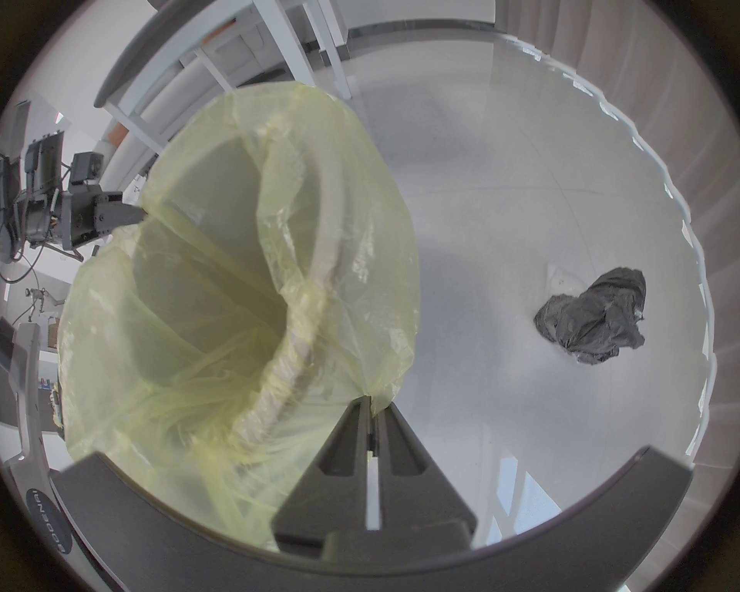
Prompt: The surface at [459, 260] — depth? Report lengths in centimetres. Use a full sentence.
Response: Along the camera's viewing axis, the surface at [459, 260] is 28.7cm out.

Prompt: For this photo, is the surface at [506, 315] or the surface at [428, 130] closer to the camera? Use a full sentence.
Response: Comparing how far the surface at [506, 315] and the surface at [428, 130] are from the camera, the nearer is the surface at [506, 315].

Prompt: Could you check if the surface at [444, 427] is closer to the camera than 10cm? True or false?
Response: false

Prompt: Quick check: how far is the surface at [526, 211] from the surface at [428, 130]? Report lengths in centimetres. Use a full sentence.
Response: The distance separating the surface at [526, 211] and the surface at [428, 130] is roughly 28.9cm.

Prompt: What's the distance to the surface at [467, 425] from the camera position? Report lengths in centimetres. Use a full sentence.
Response: The distance between the camera and the surface at [467, 425] comes out to 23.3cm.

Prompt: What's the straight distance from the surface at [459, 260] over to the surface at [506, 315]? Report lengths in centimetres. Use a full sentence.
Response: The straight-line distance between the surface at [459, 260] and the surface at [506, 315] is 10.8cm.

Prompt: depth from camera for the surface at [526, 211]
Report lengths in centimetres. Use a full sentence.
Response: The camera sees the surface at [526, 211] at a depth of 27.7cm.

